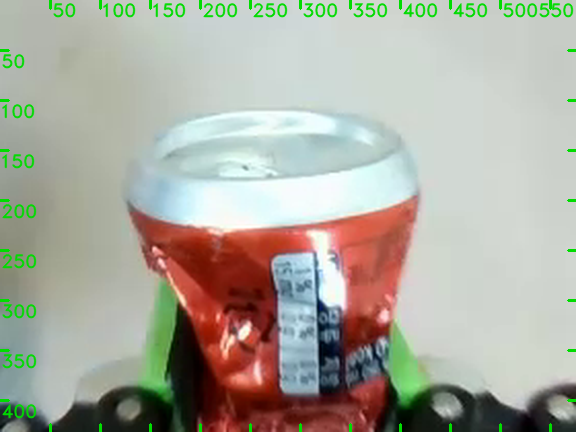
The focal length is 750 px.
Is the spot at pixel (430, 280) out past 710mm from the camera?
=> No
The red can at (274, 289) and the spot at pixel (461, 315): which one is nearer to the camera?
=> red can at (274, 289)
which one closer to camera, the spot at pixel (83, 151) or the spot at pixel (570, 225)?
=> spot at pixel (83, 151)
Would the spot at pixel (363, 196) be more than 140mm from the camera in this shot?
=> No
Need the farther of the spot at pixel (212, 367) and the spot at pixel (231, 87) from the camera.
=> spot at pixel (231, 87)
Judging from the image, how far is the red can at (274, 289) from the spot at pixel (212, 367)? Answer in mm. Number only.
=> 21
